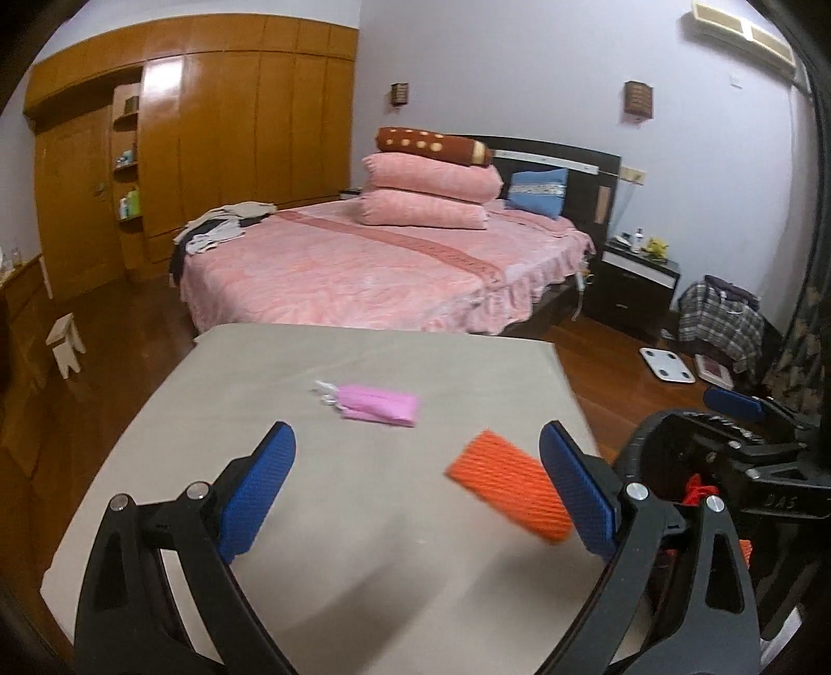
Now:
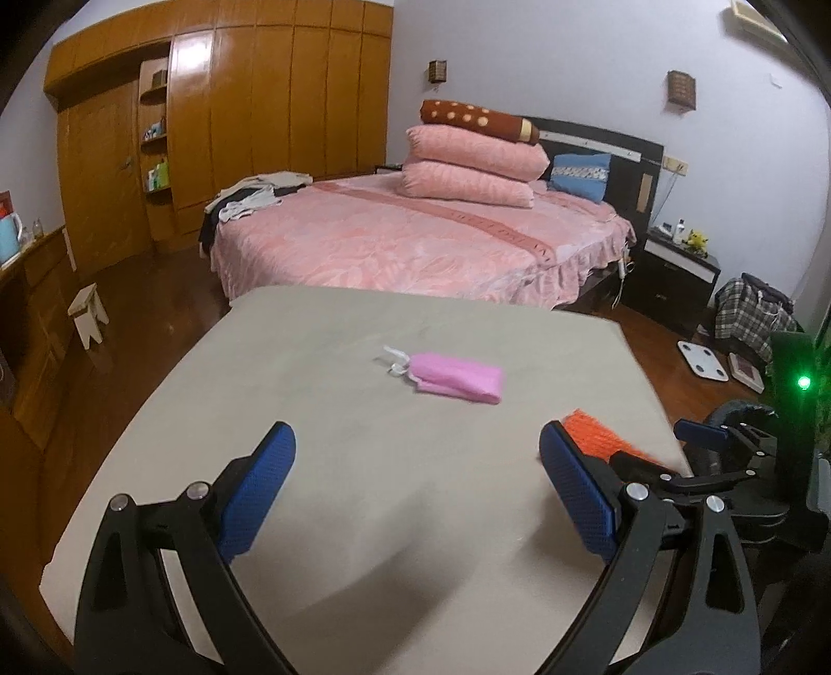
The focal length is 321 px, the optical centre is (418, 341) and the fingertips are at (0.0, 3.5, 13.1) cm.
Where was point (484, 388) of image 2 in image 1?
[399, 414]
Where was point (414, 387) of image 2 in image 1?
[342, 414]
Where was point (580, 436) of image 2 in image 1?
[487, 455]
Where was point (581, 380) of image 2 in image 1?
[499, 401]
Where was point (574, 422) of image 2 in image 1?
[481, 442]
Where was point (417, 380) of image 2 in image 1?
[344, 409]
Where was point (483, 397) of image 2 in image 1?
[399, 422]
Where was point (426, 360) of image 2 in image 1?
[351, 390]
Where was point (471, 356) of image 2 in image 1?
[393, 385]
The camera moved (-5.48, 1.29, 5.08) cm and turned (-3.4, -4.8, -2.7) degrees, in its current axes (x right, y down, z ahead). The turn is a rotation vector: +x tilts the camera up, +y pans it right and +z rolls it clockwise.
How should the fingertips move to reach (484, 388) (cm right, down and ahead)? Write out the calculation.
Same point in image 1: (399, 414)
Lens distortion: small
Without the rotation = (399, 414) rotated by (3.4, 4.8, 2.7) degrees = (423, 394)
Shift in x = 423 - 484 = -61 px
Pixels from centre = 423 - 418 = 5 px
Depth = (focal length * move right - pixels from centre * move ahead) / shift = (321 * (-5.48) - 5 * 5.08) / (-61) = (-1759.08 - 25.4) / (-61) = -1784.48 / (-61) = 29.3 cm
Right of the camera ~ 6.2 cm
Down from the camera ~ 4.4 cm
From the fingertips = (right, down, depth) - fingertips = (6.2, 4.4, 29.3) - (0.0, 3.5, 13.1) = (6.2, 0.9, 16.2) cm
Between the fingers? no
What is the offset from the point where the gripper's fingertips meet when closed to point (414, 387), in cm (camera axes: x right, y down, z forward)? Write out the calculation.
Same point in image 1: (342, 414)
Lens distortion: too large to triangulate
Depth ~ 30.9 cm
Right of the camera = (x - centre x) * depth / focal length = (414 - 418) * 30.9 / 321 = -0.4 cm
Down from the camera = (y - centre y) * depth / focal length = (387 - 341) * 30.9 / 321 = 4.4 cm
From the fingertips = (right, down, depth) - fingertips = (-0.4, 4.4, 30.9) - (0.0, 3.5, 13.1) = (-0.4, 0.9, 17.8) cm
Between the fingers? no
